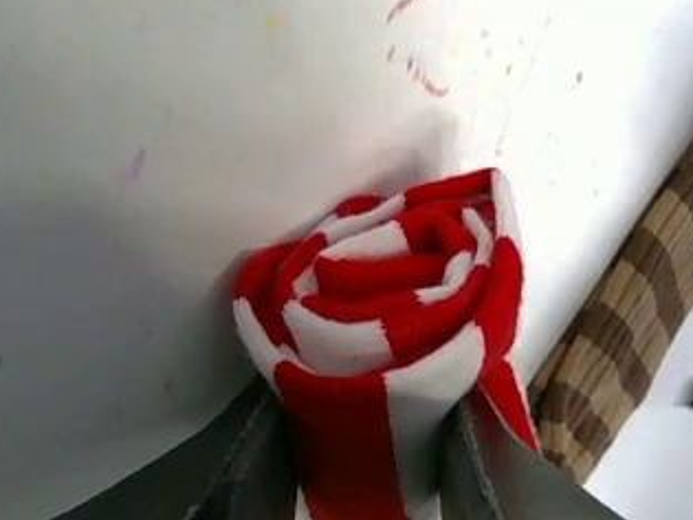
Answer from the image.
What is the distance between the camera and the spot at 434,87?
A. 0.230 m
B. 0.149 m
B. 0.149 m
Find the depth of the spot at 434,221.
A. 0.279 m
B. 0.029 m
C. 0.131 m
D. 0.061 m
C. 0.131 m
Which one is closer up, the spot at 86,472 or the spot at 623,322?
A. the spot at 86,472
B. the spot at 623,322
A. the spot at 86,472
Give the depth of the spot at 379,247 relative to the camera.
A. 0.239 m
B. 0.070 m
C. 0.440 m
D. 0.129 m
D. 0.129 m
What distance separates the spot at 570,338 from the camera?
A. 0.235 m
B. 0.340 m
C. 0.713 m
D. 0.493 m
A. 0.235 m
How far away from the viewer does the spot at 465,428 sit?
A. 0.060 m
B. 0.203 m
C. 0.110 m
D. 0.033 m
C. 0.110 m
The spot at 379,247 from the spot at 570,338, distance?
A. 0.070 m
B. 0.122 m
B. 0.122 m
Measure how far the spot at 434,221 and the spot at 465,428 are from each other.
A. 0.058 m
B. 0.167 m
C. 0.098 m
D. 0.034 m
D. 0.034 m
